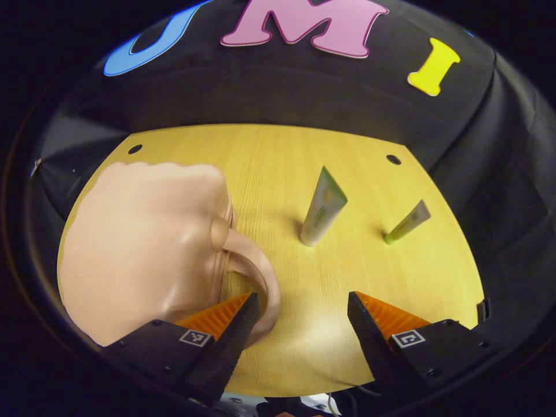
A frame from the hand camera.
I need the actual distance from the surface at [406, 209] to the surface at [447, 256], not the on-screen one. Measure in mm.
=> 183
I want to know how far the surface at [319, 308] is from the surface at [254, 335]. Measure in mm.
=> 119
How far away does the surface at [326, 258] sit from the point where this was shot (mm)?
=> 278
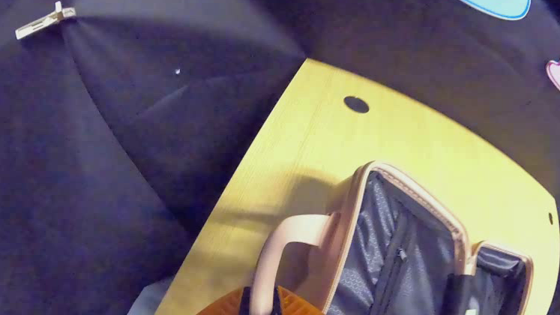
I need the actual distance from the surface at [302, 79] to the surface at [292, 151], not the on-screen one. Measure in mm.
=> 223
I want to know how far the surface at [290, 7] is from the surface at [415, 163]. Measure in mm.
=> 437
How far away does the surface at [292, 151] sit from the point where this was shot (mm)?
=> 376
